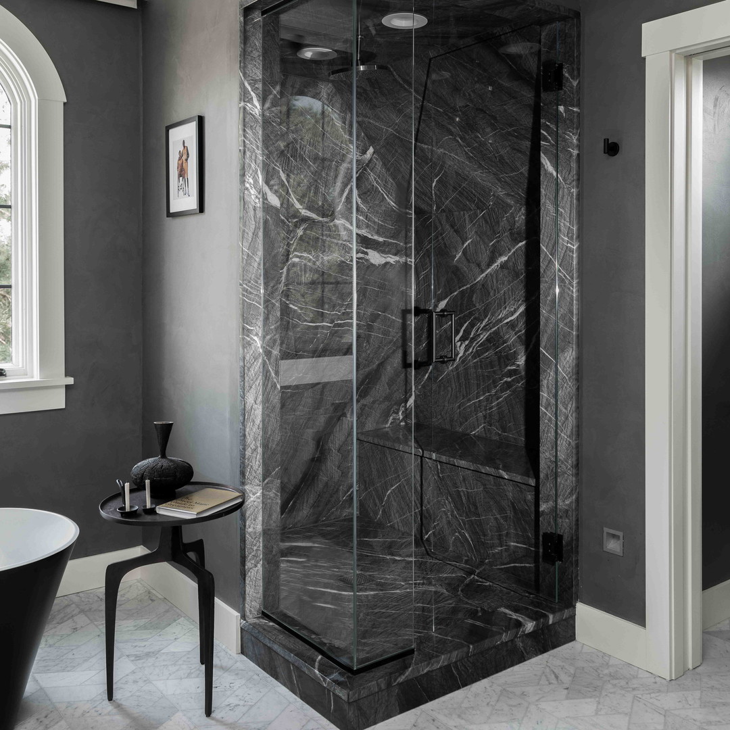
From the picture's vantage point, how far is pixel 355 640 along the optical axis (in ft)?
7.57

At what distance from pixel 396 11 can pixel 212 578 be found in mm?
1803

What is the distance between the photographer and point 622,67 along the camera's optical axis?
2.61 metres

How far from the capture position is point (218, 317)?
288cm

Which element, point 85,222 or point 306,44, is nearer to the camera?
point 306,44

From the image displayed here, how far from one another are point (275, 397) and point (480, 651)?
1121mm

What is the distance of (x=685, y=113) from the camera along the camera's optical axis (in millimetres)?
2502

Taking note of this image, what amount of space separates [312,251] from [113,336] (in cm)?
136

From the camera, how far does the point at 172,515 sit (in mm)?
2293

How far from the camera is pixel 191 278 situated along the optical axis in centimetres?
305

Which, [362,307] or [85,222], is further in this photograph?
[85,222]

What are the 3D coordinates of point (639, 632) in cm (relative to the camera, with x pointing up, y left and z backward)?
(-94, -96, -266)

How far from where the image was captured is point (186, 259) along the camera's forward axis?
10.1 ft

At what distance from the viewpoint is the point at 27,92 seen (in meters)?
3.16

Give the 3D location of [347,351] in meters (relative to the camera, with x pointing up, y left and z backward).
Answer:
(0.04, 0.05, -2.33)

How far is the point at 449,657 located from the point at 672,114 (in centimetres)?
192

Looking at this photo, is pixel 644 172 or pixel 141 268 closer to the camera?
pixel 644 172

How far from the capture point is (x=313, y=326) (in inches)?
98.6

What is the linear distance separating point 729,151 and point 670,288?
80 cm

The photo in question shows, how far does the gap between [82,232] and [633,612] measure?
2.70 meters

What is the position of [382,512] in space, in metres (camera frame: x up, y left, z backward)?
(-0.45, -0.05, -2.31)
